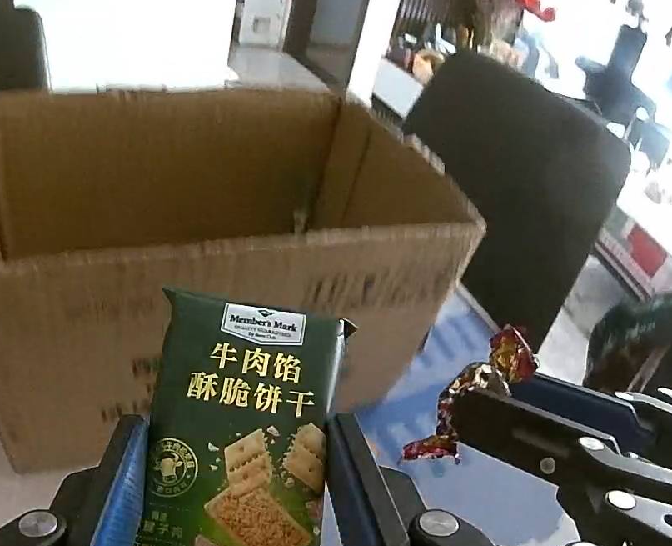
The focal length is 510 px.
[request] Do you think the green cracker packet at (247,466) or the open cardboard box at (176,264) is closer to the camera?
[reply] the green cracker packet
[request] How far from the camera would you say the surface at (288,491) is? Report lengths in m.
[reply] roughly 0.109 m
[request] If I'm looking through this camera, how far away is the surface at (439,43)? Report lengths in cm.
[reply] roughly 229.9 cm
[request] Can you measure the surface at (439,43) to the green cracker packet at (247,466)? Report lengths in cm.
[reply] roughly 253.6 cm
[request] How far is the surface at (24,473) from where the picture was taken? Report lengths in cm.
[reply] roughly 22.1 cm
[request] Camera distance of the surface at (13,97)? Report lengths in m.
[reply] roughly 0.223 m
